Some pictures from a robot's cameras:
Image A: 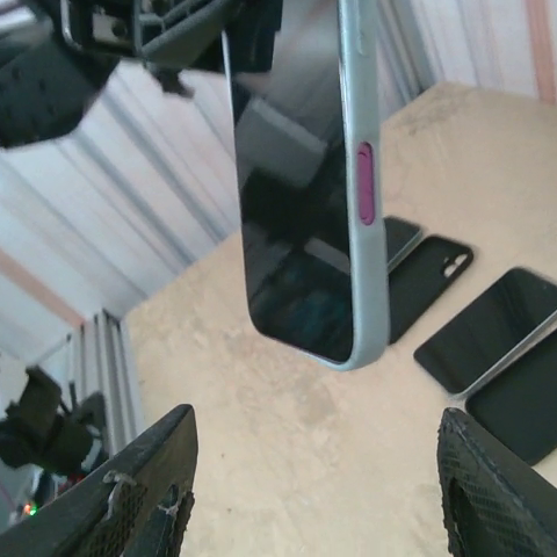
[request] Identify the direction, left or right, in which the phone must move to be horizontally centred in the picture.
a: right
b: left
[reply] b
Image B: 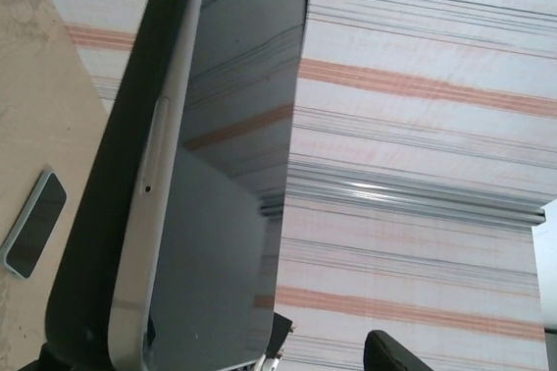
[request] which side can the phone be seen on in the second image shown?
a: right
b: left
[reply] b
